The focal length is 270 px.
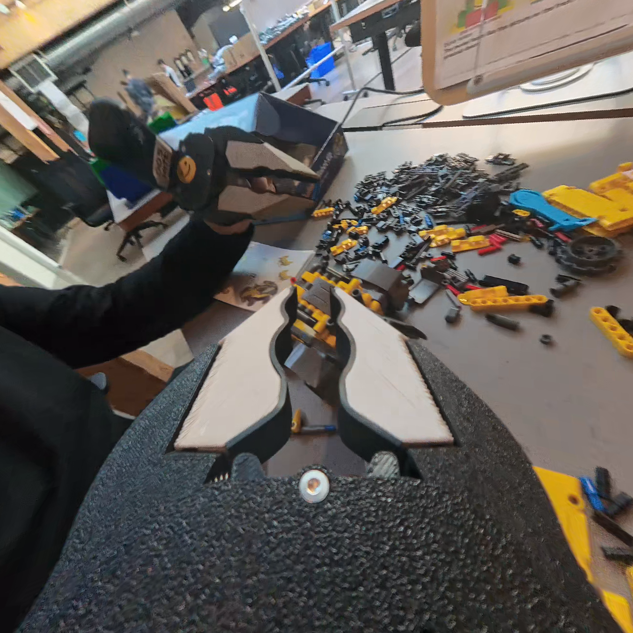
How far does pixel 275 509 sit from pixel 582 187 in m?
0.410

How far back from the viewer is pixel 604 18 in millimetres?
295

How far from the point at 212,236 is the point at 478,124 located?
0.472 metres

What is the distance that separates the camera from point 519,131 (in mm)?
382

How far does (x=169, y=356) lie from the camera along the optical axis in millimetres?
1602

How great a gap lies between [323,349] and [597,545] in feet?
0.631

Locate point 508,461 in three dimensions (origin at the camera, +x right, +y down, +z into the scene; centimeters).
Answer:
(4.3, 3.3, 6.0)

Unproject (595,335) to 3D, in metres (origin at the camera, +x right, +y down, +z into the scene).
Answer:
(0.209, 0.014, 0.199)

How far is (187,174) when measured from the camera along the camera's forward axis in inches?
10.85

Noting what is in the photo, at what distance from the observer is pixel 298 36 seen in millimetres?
2910

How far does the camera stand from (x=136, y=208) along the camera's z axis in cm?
76.2

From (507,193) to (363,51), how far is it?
18.875 feet

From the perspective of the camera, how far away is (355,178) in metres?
0.500

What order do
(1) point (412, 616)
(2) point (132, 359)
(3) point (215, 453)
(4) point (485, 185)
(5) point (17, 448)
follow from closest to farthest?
(1) point (412, 616) < (3) point (215, 453) < (5) point (17, 448) < (4) point (485, 185) < (2) point (132, 359)

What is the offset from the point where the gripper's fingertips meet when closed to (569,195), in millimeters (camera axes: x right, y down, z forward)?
(255, -107, 114)

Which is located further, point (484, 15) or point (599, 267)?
point (484, 15)

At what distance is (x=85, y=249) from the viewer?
4253 millimetres

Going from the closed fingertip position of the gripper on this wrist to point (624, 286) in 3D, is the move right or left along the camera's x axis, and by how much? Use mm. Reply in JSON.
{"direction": "right", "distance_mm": 244}

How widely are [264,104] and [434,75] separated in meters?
0.253

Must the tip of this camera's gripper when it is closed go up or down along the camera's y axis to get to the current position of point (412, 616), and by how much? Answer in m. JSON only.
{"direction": "down", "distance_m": 0.056}

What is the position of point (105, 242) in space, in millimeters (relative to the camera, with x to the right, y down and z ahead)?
(-3119, -1102, 3935)

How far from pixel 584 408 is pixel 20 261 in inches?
211.26

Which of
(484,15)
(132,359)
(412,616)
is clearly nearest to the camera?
(412,616)

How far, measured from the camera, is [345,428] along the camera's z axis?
74 mm

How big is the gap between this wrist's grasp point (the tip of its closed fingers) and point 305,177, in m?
0.144

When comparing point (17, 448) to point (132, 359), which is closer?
point (17, 448)

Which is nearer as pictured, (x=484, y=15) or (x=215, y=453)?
(x=215, y=453)
